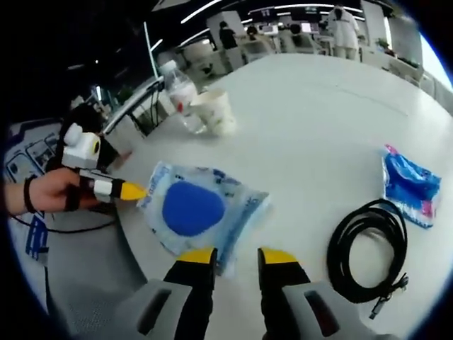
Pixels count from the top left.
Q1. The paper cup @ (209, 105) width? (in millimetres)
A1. I'd say 57 mm.

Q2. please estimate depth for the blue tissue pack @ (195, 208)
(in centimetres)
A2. The depth is 19.4 cm.

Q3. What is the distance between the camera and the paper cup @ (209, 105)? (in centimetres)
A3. 22.8 cm, roughly.

